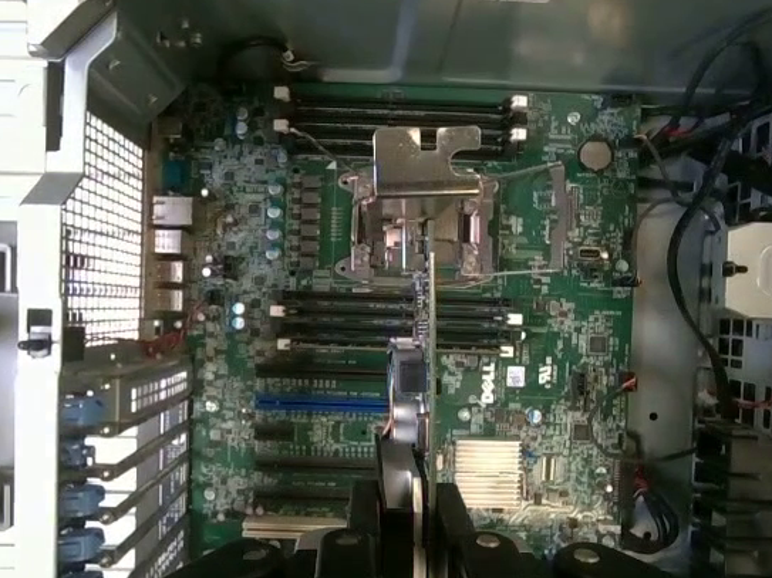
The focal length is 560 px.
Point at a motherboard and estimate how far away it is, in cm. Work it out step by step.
Location: (299, 306)
Edge pixels: (189, 319), (630, 319)
Span in pixels = 630 − 189 = 441 px
Physical span ≈ 28.3 cm
Depth = focal length × physical span / span in pixels = 560 × 28.3 / 441 = 35.9 cm
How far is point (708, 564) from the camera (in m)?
0.307
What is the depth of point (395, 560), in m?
0.129
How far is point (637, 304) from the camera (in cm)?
36.4
